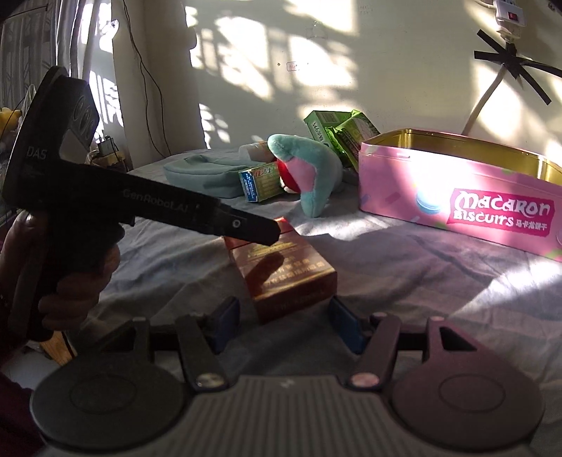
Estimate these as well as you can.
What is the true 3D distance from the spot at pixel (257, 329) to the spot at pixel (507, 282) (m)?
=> 0.187 m
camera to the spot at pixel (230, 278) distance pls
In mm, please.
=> 193 mm
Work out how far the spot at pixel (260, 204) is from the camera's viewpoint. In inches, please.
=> 12.2 in
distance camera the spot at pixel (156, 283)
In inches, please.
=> 7.7 in
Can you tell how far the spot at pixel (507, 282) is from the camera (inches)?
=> 5.8 in
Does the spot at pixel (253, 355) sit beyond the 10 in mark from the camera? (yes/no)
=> no
